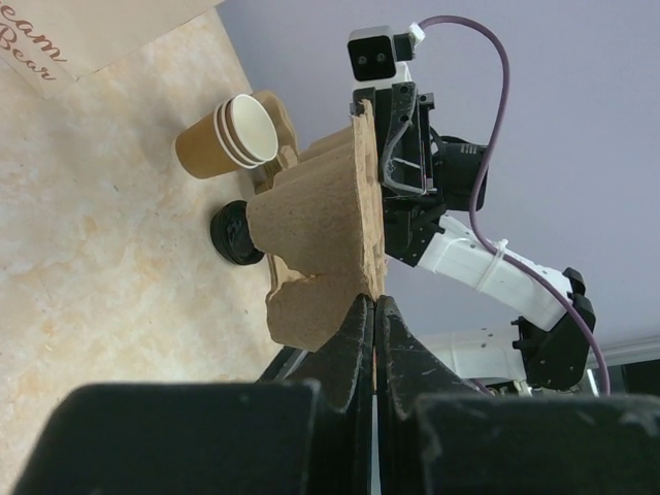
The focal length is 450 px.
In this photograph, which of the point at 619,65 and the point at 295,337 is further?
the point at 619,65

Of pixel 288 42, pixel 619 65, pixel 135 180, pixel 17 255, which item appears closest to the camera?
pixel 17 255

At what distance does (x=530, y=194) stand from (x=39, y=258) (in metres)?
0.737

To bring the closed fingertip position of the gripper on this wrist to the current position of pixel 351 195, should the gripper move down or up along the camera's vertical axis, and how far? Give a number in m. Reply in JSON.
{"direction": "up", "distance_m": 0.038}

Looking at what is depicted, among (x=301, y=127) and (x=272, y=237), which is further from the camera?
(x=301, y=127)

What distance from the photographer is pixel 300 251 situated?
0.573ft

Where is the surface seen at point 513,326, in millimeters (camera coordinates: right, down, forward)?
(239, 103, 559)

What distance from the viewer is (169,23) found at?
0.395 metres

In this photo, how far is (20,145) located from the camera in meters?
0.443

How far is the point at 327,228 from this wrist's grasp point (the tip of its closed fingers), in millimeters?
35

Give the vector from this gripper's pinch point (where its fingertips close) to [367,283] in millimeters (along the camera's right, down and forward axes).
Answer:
(-2, -7, 7)

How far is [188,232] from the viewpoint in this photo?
23.39 inches

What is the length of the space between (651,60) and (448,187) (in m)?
0.477

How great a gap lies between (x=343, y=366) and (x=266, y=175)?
25.58 inches

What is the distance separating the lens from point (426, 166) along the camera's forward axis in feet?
1.327

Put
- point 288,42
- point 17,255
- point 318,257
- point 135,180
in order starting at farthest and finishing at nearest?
1. point 288,42
2. point 135,180
3. point 17,255
4. point 318,257

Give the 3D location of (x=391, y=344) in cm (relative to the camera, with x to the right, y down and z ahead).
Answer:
(1.4, 2.2, 9.9)

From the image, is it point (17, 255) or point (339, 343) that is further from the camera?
point (17, 255)

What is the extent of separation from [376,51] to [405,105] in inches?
2.59

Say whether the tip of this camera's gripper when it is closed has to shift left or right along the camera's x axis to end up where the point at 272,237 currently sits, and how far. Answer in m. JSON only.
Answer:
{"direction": "left", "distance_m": 0.037}

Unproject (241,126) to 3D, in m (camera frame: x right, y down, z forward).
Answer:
(-0.105, -0.147, 0.554)

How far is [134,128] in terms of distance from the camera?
22.26 inches

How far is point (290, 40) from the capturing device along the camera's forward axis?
0.843 meters

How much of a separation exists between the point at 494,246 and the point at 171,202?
40.3 centimetres

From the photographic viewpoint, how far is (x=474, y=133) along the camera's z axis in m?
0.788

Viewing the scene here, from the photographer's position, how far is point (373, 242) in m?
0.162

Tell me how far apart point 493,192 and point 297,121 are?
40.8 centimetres
